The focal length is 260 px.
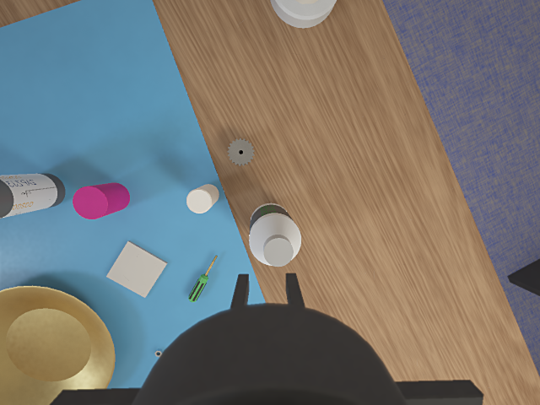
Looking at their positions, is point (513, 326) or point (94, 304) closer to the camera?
point (94, 304)

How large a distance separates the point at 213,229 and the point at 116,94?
0.22 metres

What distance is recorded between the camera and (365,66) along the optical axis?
0.36 metres

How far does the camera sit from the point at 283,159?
371mm

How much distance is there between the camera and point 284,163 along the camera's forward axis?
37.2 centimetres

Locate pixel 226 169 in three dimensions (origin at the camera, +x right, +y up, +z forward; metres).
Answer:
(-0.062, 0.048, 0.368)

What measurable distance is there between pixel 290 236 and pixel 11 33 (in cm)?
42.9

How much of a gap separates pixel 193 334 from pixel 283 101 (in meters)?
0.35

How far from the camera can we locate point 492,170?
3.513 ft

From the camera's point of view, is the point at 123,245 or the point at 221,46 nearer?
the point at 221,46

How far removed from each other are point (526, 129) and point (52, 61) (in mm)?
1512

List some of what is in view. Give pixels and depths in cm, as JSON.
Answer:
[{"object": "screwdriver", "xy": [200, 284], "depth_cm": 37.5}, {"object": "gear", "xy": [240, 147], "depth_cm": 34.3}, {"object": "bottle", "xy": [273, 235], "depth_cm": 26.5}, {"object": "plate", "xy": [50, 346], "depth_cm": 38.4}, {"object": "tile", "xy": [137, 269], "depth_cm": 37.5}, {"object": "cylinder", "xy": [202, 198], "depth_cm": 30.2}]

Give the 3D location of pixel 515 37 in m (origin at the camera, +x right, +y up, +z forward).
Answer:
(0.945, 0.636, 0.995)

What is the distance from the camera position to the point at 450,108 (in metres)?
1.02

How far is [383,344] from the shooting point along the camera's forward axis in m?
0.43

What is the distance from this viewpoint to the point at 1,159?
0.34 meters

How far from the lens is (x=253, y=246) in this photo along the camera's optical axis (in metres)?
0.29

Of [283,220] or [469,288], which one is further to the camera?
[469,288]
